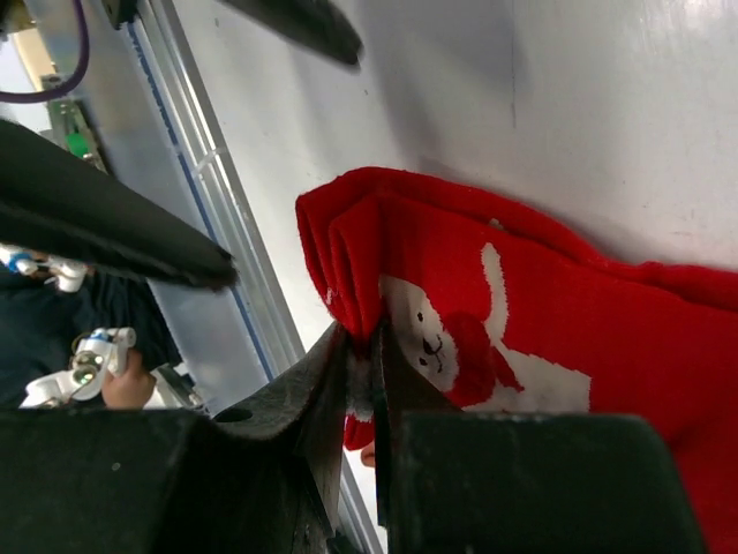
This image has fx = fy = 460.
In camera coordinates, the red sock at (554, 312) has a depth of 10.2 cm.
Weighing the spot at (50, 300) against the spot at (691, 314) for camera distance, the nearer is the spot at (691, 314).
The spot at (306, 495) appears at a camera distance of 7.1 cm.
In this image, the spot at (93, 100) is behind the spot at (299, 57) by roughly 34.1 cm.
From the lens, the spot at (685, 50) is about 7.5 cm away.
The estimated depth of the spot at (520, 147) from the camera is 10.7 cm.
